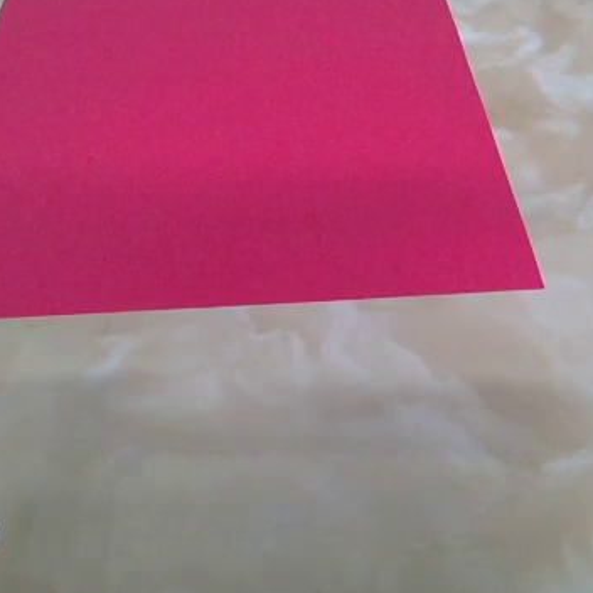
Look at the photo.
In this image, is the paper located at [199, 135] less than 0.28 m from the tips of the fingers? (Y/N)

Y

